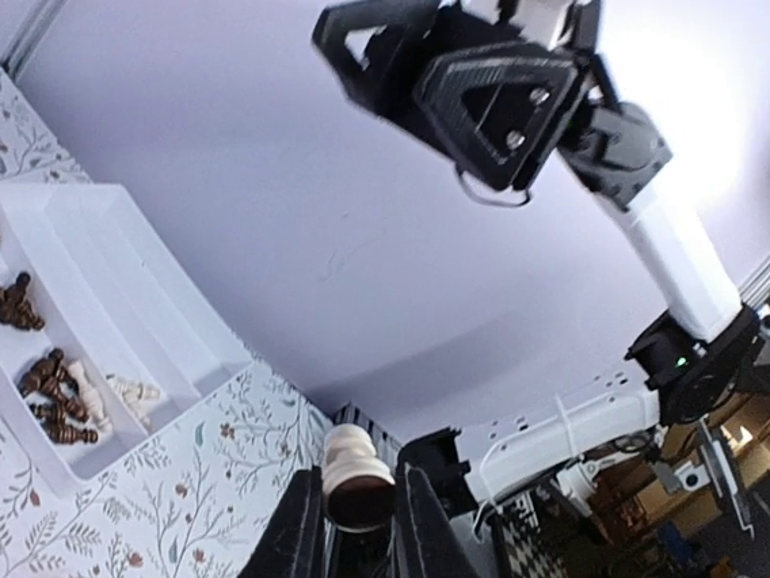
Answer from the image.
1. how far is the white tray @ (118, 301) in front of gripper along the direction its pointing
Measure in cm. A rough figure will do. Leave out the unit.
29
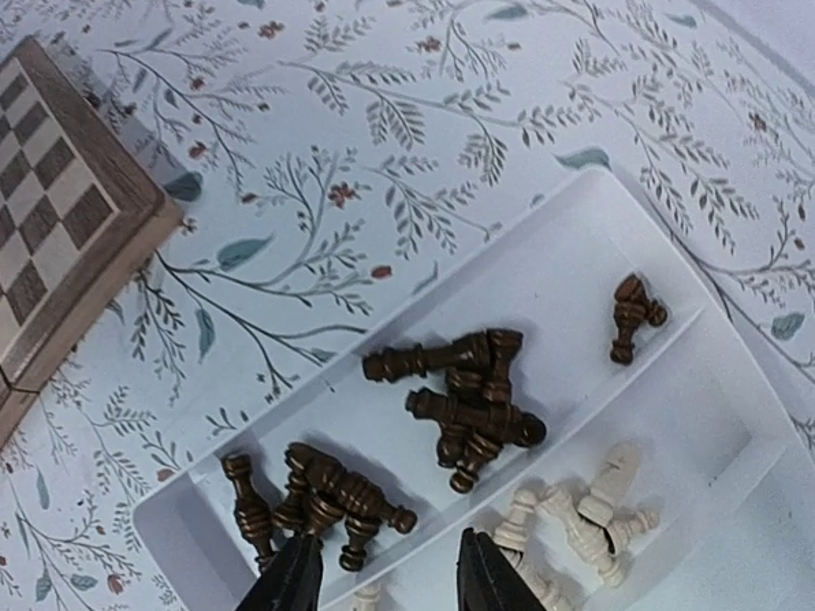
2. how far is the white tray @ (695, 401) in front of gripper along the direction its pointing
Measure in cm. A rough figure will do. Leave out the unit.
9
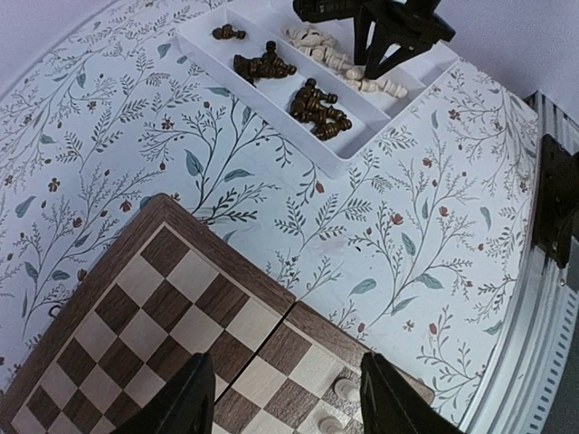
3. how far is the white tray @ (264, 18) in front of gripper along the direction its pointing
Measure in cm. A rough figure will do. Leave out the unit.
39
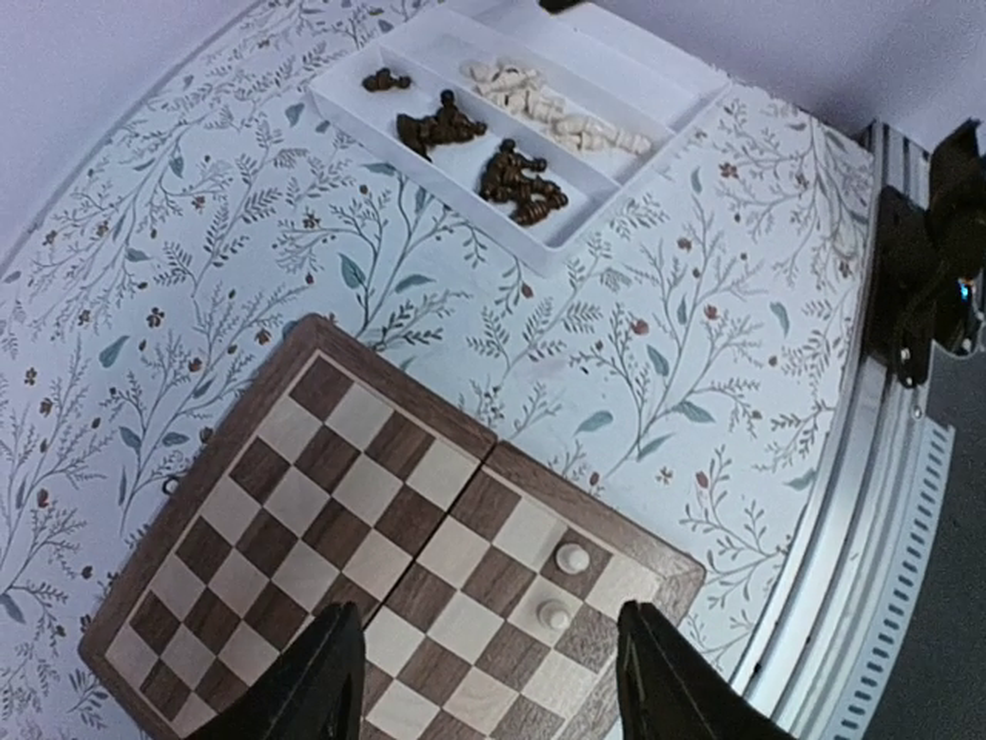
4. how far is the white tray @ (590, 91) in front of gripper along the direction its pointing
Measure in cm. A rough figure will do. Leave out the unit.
39
